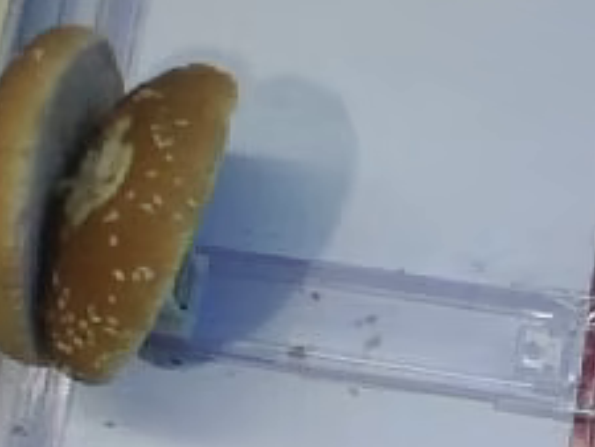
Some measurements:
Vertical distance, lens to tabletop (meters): 0.386
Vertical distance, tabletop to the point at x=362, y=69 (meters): 0.000
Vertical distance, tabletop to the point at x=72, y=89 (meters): 0.085
